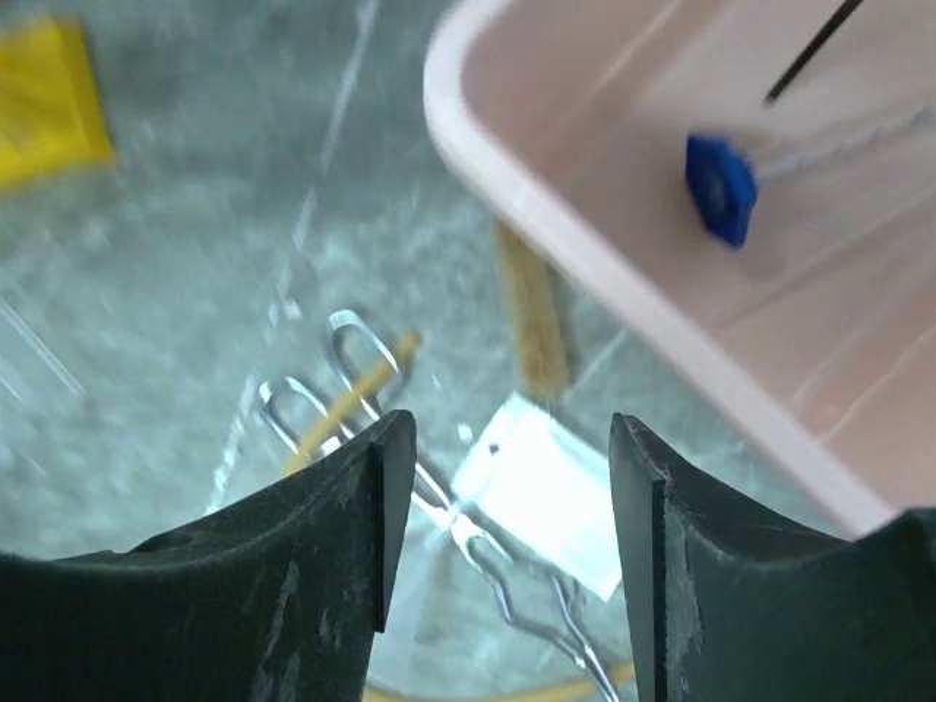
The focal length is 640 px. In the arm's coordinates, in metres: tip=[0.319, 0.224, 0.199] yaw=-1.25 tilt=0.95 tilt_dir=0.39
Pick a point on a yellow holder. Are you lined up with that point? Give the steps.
Yellow holder: at (2, 95)
Going straight down, the gripper lands at: (561, 412)
Gap right in the image ≈ -0.254 m
Gap up in the image ≈ 0.146 m
Image right, in the arm's axes = (cos(yaw), sin(yaw)) = (cos(-1.25), sin(-1.25)) = (0.315, -0.949)
Image up, in the arm's axes = (-sin(yaw), cos(yaw)) = (0.949, 0.315)
Move = gap right · image right + gap up · image up = -0.254 · (0.315, -0.949) + 0.146 · (0.949, 0.315) = (0.059, 0.287) m
New position = tip + move = (0.319, 0.224) + (0.059, 0.287) = (0.378, 0.511) m
Distance to move = √(0.059² + 0.287²) = 0.293 m
Lined up (within 0.02 m)? 0.293 ≥ 0.02, so no
